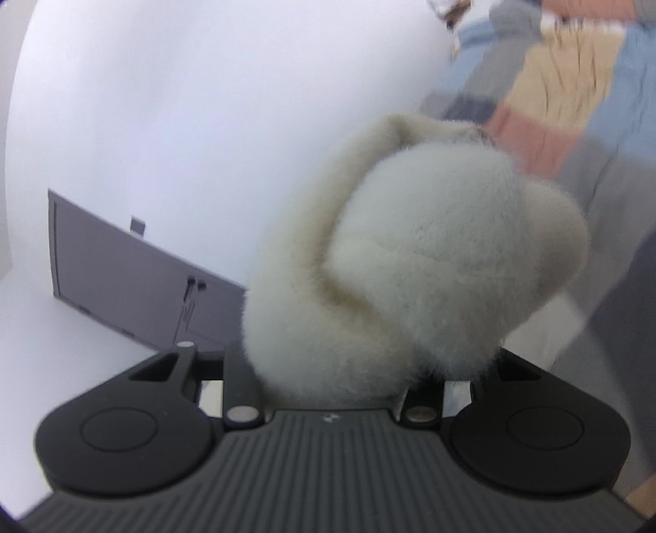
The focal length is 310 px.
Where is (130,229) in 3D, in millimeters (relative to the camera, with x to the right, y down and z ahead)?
(-1110, -163, 1418)

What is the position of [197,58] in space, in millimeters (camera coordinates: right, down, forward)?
(-566, -835, 982)

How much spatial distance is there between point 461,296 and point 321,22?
1.296m

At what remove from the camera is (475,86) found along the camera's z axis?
19.53 inches

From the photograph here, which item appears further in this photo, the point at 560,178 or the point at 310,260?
the point at 560,178

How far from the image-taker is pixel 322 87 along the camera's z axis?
110.9 centimetres

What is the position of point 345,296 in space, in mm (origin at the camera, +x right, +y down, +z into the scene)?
(3, 8, 68)

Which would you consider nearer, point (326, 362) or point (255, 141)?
point (326, 362)

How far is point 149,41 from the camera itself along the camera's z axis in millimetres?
892

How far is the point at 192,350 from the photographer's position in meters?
0.086

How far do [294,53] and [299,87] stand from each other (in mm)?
153

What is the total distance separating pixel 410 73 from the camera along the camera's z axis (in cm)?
107.8

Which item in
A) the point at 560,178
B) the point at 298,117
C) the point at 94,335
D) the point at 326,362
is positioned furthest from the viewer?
the point at 94,335

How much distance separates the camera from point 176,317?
181.7 centimetres

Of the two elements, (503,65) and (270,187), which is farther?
(270,187)

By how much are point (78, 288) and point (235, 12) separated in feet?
6.644

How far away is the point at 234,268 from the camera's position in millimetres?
1601

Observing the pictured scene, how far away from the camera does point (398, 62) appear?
3.452ft

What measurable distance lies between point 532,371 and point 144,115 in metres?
1.532

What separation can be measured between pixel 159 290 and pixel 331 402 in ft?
6.363

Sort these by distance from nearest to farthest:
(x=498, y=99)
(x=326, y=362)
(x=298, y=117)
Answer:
(x=326, y=362)
(x=498, y=99)
(x=298, y=117)

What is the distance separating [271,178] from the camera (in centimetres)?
132.3

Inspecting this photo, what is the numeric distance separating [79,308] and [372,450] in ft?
8.728
